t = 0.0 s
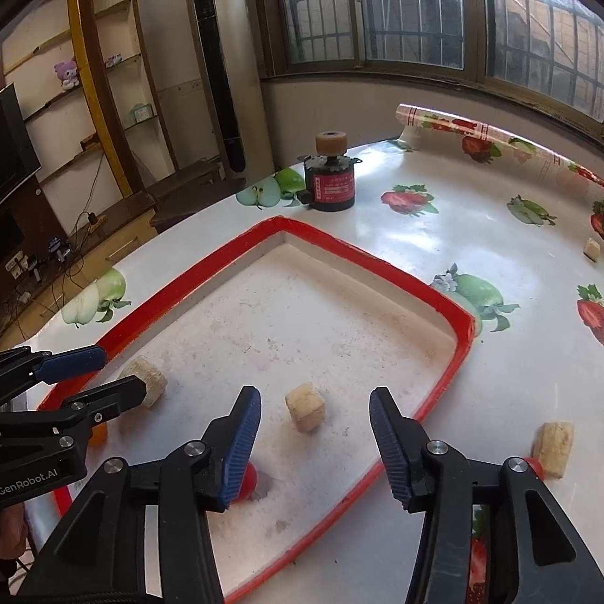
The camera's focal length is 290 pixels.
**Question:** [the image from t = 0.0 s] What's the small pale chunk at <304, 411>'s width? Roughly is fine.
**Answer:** about 2 cm

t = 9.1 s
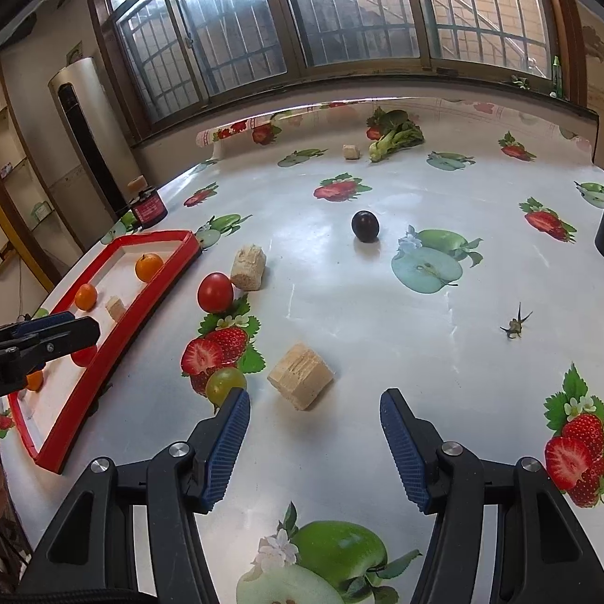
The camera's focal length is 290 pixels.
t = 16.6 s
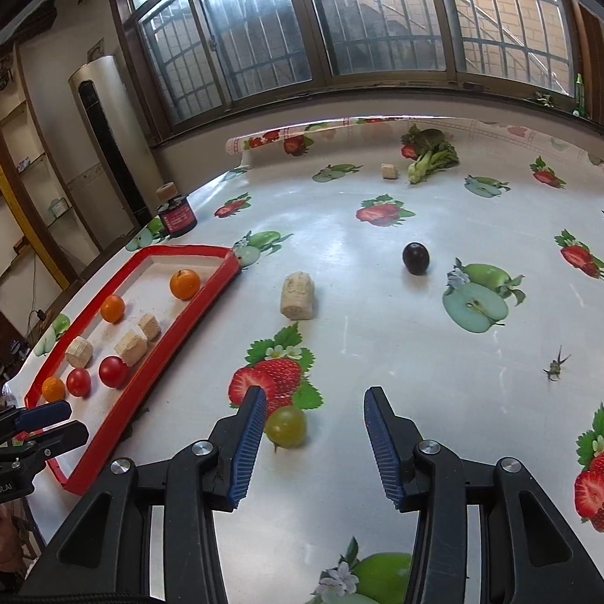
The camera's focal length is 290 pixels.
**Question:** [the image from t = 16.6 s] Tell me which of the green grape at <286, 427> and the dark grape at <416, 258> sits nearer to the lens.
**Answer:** the green grape

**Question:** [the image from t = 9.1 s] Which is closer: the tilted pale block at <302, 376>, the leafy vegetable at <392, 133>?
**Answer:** the tilted pale block

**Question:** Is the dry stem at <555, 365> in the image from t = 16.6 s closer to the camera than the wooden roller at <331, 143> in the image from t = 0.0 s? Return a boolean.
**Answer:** true

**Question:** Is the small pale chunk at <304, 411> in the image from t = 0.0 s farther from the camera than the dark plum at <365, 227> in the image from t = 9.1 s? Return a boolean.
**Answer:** false

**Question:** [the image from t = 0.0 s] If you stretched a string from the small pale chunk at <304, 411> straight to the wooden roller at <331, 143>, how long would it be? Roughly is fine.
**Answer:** about 26 cm

